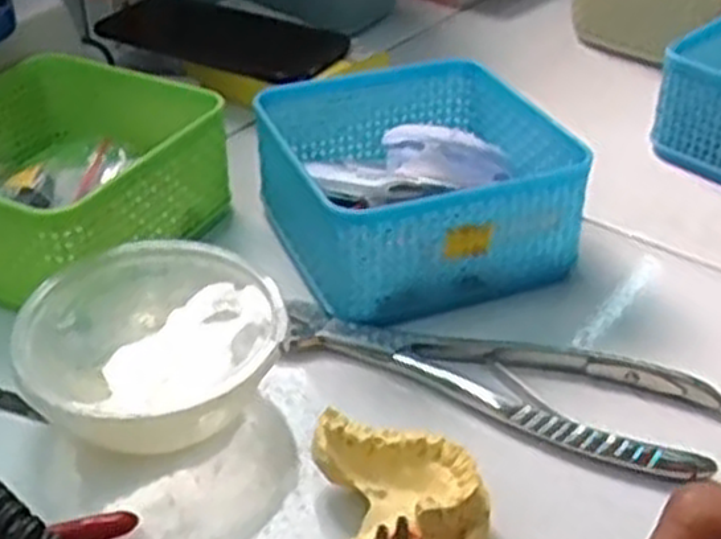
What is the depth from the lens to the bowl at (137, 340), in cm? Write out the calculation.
Opposite edges: (9, 344), (282, 344)
Physical size parallel to the image plane ≈ 11.1 cm
Size in the image = 282 − 9 = 273 px
Focal length ≈ 970 px
Depth = focal length × physical size ÷ size in the image = 970 × 11.1 ÷ 273 = 39.4 cm
